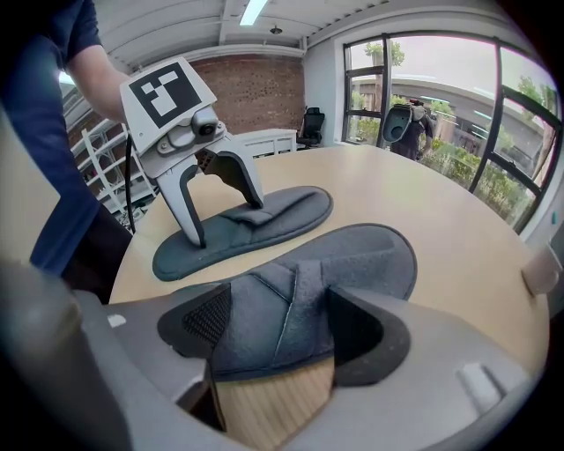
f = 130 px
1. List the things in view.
Slippers, grippers, table, person, windows, office chair, brick wall, plants, cup-like object
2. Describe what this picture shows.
A pair of dark grey slippers lies on a light wooden table, with one gripper holding the nearer slipper and a hand-held gripper touching the other.
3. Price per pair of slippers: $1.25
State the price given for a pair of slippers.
The price is $1.25 per pair.
4. How far back from the lens is the straps @ (x=291, y=295)? Measure in centimeters.
9.0cm
